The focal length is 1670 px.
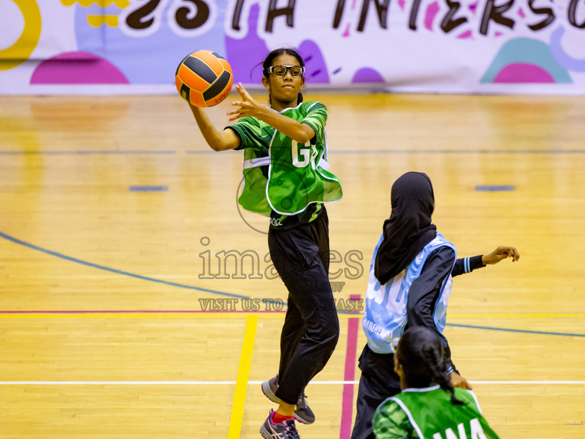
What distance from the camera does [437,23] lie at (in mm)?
26847

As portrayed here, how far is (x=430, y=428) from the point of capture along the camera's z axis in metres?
5.11

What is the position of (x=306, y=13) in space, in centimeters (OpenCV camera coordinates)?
(22, -333, 2696)

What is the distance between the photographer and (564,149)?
20623 millimetres

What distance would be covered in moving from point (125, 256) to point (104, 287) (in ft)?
4.19

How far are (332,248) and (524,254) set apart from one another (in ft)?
5.34

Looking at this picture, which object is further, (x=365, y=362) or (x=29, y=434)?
(x=29, y=434)

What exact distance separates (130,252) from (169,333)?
3.11 m

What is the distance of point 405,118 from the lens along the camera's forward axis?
23958 mm

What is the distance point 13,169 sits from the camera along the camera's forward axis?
755 inches

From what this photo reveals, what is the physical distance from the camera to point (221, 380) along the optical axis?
1007cm

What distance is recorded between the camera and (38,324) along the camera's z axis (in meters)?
11.6

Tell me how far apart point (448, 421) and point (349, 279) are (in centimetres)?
837

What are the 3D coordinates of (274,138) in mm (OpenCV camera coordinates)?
(-80, -370, 7615)

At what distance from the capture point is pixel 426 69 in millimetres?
27202

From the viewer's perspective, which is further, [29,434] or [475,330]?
[475,330]

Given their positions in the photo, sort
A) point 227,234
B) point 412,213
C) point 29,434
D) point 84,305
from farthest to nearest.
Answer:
point 227,234
point 84,305
point 29,434
point 412,213

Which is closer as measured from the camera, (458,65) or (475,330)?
(475,330)

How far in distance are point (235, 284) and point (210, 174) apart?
5855mm

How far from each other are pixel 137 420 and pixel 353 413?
1220 mm

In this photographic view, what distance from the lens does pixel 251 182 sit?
7.80 metres

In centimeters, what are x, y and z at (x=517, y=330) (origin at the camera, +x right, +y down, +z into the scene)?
(153, 75, 1132)

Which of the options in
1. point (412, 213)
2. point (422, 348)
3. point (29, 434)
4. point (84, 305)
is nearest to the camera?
point (422, 348)
